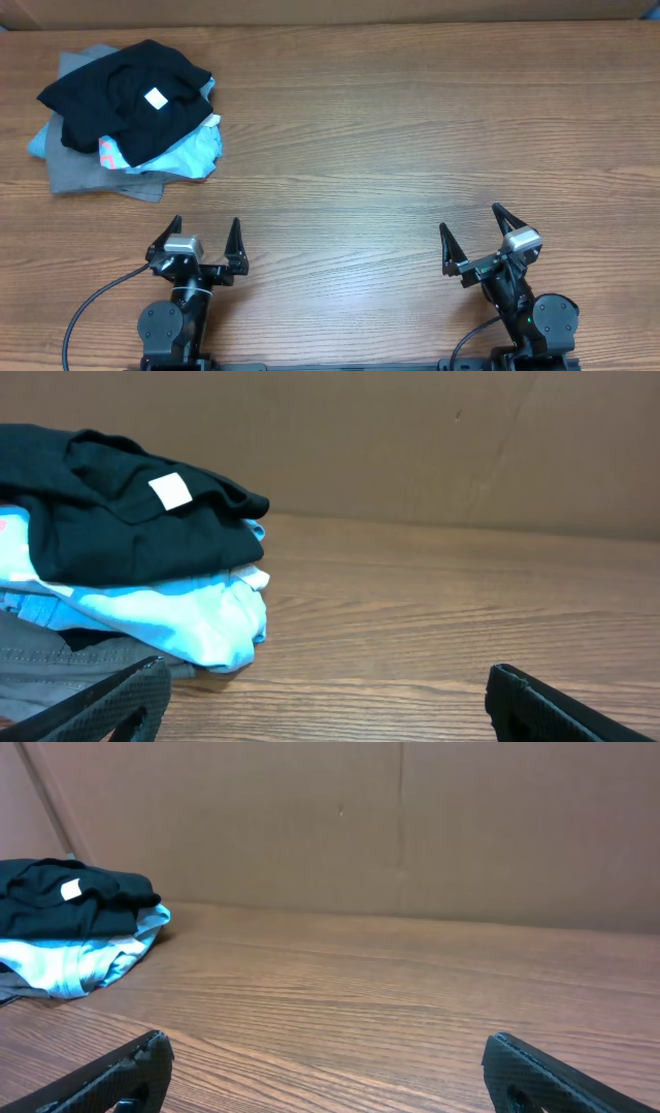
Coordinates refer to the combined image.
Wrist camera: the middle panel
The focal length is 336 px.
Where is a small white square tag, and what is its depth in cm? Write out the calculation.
Location: (170, 493)
Endpoints: (159, 496), (184, 483)
Apparent size = √((184 − 159)² + (496 − 483)²) = 28 px
Real size ≈ 2.5 cm
Distance from the camera = focal length × real size / apparent size = 336 × 2.5 / 28 = 30.0 cm
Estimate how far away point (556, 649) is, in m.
0.379
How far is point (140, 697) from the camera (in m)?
0.082
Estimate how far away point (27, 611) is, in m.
0.210
